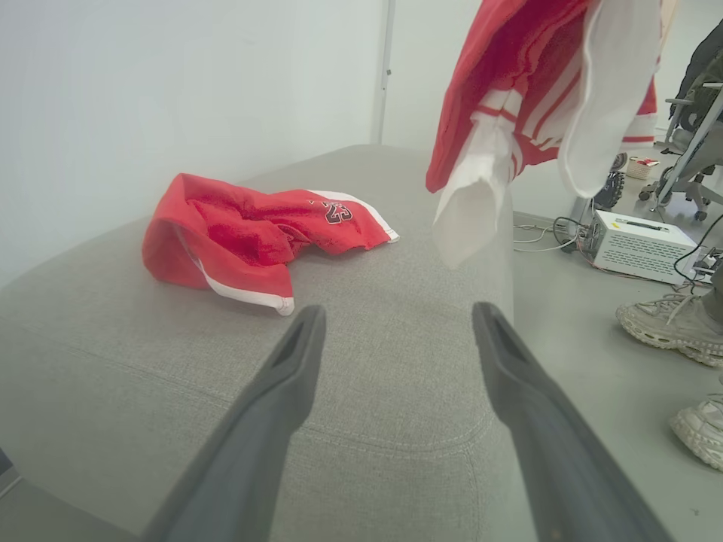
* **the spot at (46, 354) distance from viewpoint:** 34.5 centimeters
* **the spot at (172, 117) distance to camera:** 68.2 centimeters
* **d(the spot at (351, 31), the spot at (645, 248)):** 119.5 centimeters
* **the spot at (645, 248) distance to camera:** 111.8 centimeters
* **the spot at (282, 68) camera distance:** 91.5 centimeters
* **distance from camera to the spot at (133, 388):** 31.4 centimeters
